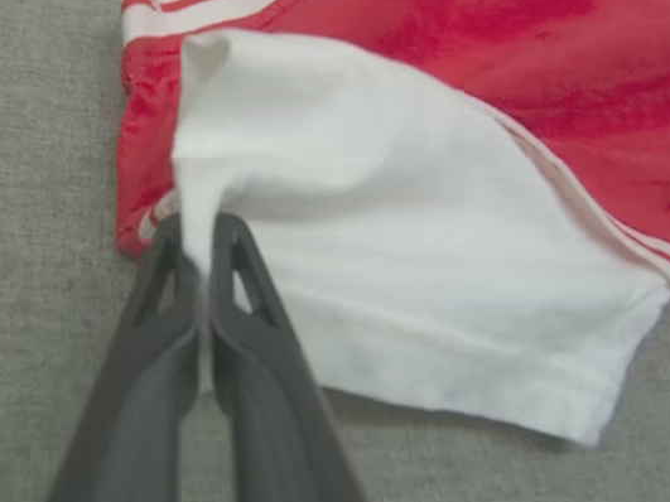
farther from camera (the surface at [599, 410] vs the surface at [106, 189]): The surface at [599, 410]
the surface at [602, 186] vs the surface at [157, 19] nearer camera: The surface at [157, 19]
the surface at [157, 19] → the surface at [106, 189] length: 2.0 inches
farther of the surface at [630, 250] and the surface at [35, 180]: The surface at [630, 250]
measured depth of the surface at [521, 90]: 7.8 inches
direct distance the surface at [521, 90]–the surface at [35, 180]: 5.7 inches
